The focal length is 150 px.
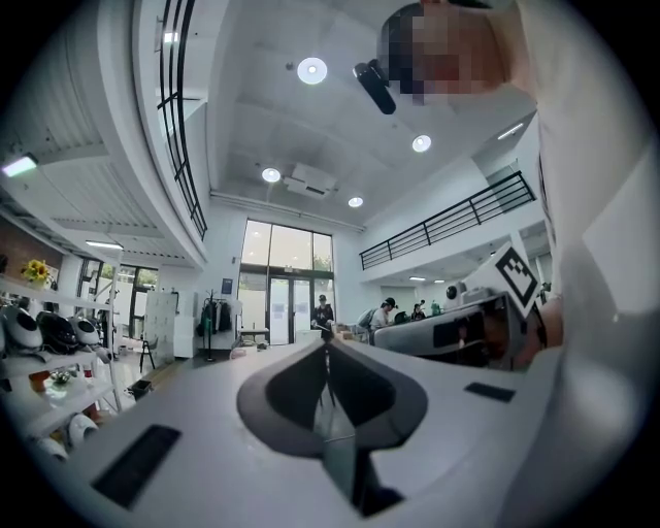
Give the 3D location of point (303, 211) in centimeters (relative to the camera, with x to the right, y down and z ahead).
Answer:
(-95.3, -201.5, 577.8)

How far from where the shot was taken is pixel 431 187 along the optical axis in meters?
4.300

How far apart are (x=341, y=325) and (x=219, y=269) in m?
4.506

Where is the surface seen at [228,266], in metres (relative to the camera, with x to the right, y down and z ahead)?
(-3.092, 0.077, 4.333)

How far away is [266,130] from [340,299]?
6.086 m

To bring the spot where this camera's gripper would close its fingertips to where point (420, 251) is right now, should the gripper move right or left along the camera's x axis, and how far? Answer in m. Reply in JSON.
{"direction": "right", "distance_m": 2.872}

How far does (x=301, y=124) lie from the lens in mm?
3335

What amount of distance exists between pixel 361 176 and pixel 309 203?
2267 mm

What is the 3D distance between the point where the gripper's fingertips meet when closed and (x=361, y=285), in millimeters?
6634

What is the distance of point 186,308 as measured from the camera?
3.123 m

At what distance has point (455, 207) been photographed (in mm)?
3570

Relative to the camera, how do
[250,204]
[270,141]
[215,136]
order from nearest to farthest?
[215,136] < [270,141] < [250,204]

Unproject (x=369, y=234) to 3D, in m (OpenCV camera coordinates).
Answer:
(1.817, -1.304, 6.664)

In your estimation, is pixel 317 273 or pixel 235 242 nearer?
pixel 235 242

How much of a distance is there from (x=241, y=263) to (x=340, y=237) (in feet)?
13.487

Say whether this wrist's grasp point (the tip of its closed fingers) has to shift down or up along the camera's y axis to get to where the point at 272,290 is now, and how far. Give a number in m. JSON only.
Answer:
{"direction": "down", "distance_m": 0.823}

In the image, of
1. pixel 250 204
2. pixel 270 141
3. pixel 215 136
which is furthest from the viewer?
pixel 250 204

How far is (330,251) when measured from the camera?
6.596m

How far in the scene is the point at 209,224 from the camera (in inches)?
168.80

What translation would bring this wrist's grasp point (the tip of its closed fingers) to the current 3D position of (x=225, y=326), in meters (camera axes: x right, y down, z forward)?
(-2.808, 1.643, 3.504)

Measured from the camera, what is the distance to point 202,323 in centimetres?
331.7

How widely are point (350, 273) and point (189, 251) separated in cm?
544.6

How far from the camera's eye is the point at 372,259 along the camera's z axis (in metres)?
6.302

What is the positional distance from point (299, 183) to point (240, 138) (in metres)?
2.278

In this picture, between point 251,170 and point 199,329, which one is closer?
point 199,329

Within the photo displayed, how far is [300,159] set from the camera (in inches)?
172.12

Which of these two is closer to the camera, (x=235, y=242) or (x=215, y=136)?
(x=215, y=136)
